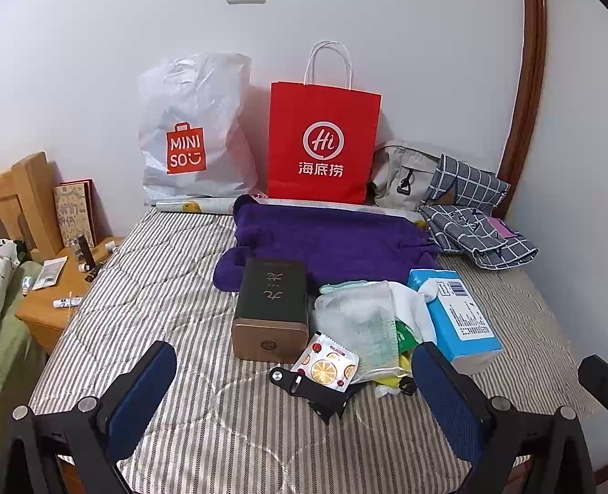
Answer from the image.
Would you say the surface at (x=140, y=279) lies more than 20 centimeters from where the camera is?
yes

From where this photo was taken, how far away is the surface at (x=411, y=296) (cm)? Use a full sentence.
The surface at (x=411, y=296) sits 30.5 centimeters from the camera.

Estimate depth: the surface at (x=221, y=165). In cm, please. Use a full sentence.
Relative to the camera, the surface at (x=221, y=165) sits at a depth of 52.8 centimeters.

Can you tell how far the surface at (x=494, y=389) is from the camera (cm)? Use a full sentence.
The surface at (x=494, y=389) sits 28.4 centimeters from the camera.

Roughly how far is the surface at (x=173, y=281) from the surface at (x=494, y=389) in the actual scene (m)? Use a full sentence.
The straight-line distance between the surface at (x=173, y=281) and the surface at (x=494, y=389) is 0.498 meters.

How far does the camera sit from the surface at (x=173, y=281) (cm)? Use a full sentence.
The surface at (x=173, y=281) has a depth from the camera of 39.7 centimeters.

